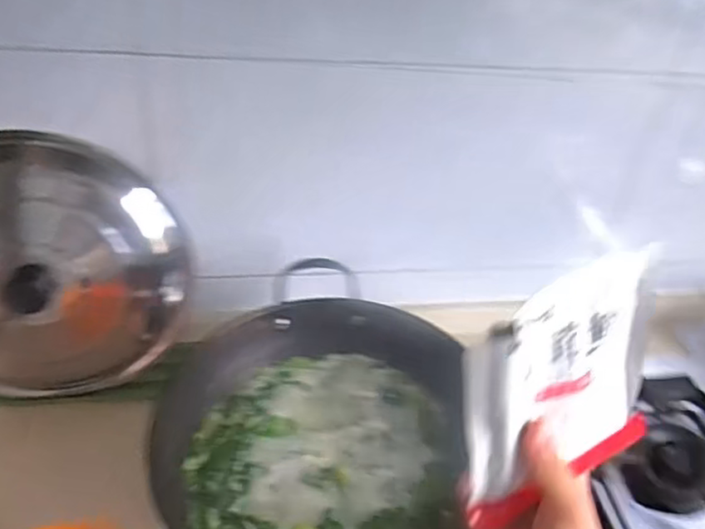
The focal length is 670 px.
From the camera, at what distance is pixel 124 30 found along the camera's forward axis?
0.643m

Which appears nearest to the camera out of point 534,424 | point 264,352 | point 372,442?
point 534,424

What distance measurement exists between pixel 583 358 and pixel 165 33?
1.640ft

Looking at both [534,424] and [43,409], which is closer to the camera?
[534,424]

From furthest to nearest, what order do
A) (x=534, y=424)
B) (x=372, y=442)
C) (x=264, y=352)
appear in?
(x=264, y=352) → (x=372, y=442) → (x=534, y=424)

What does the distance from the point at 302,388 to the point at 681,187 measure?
1.875ft

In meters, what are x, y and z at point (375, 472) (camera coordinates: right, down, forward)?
(0.024, 0.208, 0.678)

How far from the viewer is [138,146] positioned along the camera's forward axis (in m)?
0.729

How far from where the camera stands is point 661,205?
2.943 ft

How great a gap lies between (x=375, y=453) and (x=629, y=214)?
484 mm

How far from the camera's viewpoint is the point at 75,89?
2.271 feet

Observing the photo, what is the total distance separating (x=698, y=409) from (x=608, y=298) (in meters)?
0.661

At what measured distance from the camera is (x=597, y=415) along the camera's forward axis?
384mm

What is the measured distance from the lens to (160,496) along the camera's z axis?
23.77 inches

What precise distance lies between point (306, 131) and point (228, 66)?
0.375ft

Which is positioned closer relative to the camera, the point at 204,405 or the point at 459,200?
the point at 204,405

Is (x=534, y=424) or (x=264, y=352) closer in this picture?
(x=534, y=424)

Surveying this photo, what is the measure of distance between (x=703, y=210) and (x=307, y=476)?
0.654 metres

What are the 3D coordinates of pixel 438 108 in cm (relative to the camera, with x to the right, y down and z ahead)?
(10.2, -18.4, 77.7)

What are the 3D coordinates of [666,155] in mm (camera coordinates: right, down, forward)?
(409, -142, 848)

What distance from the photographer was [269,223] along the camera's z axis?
0.806m

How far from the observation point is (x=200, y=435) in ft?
2.303

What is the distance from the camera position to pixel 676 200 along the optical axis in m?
0.897
